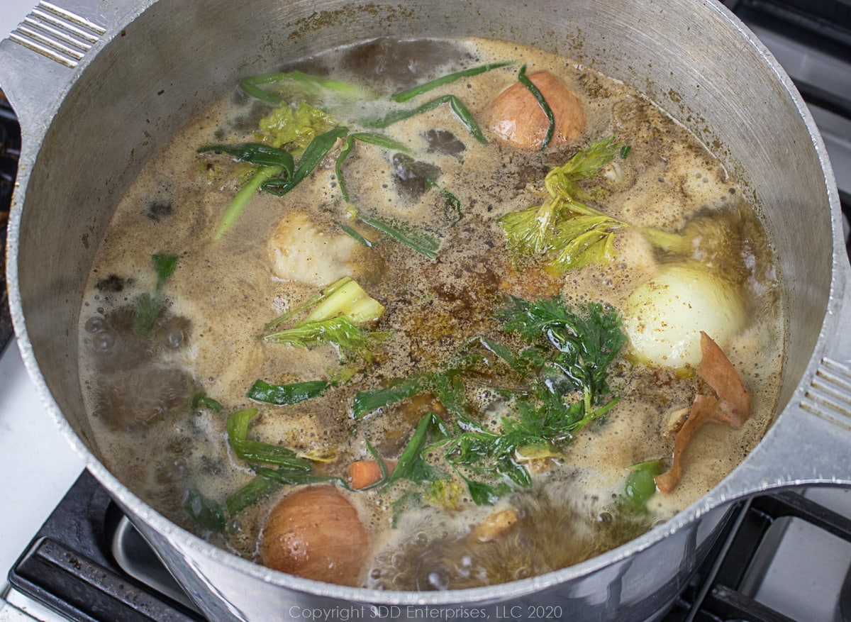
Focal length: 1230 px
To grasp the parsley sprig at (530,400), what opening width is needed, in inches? roughly 3 inches
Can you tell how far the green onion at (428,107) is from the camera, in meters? Close to 0.76 meters.
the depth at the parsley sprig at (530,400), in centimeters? Its depth is about 64 centimeters.
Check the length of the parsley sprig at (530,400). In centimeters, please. I make the parsley sprig at (530,400) about 15 centimeters.
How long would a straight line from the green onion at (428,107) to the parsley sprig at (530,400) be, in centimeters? I'd say 21 centimeters.
